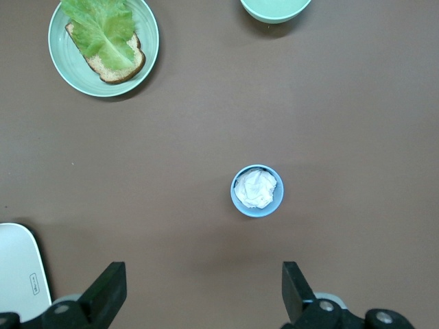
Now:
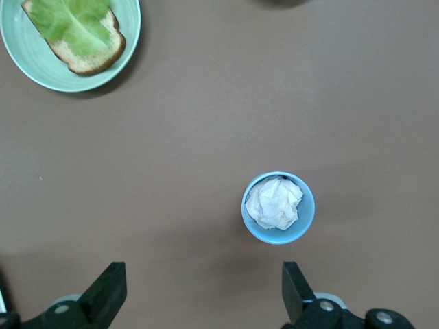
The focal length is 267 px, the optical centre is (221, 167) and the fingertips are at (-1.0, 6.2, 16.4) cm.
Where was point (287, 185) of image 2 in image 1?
[266, 175]
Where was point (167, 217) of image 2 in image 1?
[172, 198]
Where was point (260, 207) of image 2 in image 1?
[245, 191]
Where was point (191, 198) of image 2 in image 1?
[192, 183]
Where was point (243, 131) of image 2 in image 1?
[235, 133]
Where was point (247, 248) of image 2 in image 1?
[235, 225]
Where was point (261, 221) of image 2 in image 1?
[245, 202]
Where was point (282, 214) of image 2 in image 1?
[262, 197]
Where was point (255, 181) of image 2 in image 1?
[241, 170]
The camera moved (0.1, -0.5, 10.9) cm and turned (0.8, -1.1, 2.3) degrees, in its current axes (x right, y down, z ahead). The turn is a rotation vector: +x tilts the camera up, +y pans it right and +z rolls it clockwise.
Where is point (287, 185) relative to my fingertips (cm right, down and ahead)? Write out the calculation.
In image 1: (266, 175)
Lens distortion: small, but there's too little parallax to triangulate reliably
Estimated depth ~ 32.0 cm
Right of the camera = (x - centre x) * depth / focal length = (287 - 221) * 32.0 / 267 = 7.9 cm
Down from the camera = (y - centre y) * depth / focal length = (185 - 167) * 32.0 / 267 = 2.2 cm
Offset = (right, down, depth) - fingertips = (7.9, 2.2, 32.0) - (-1.0, 6.2, 16.4) = (8.9, -4.0, 15.6) cm
Between the fingers? no
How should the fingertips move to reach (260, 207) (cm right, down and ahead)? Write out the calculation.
In image 1: (245, 191)
Lens distortion: small
Corrected for the turn = (245, 191) rotated by (-0.8, 1.1, -2.3) degrees = (251, 194)
Parallax in y = 194 - 207 = -13 px
Pixels from centre = 194 - 167 = 27 px
Depth = (focal length * move down - pixels from centre * move ahead) / parallax = (267 * (-0.5) - 27 * 10.9) / (-13) = (-133.5 - 294.3) / (-13) = -427.8 / (-13) = 32.9 cm
Right of the camera = (x - centre x) * depth / focal length = (260 - 221) * 32.9 / 267 = 4.8 cm
Down from the camera = (y - centre y) * depth / focal length = (207 - 167) * 32.9 / 267 = 4.9 cm
Offset = (right, down, depth) - fingertips = (4.8, 4.9, 32.9) - (-1.0, 6.2, 16.4) = (5.8, -1.3, 16.5) cm
Between the fingers? no
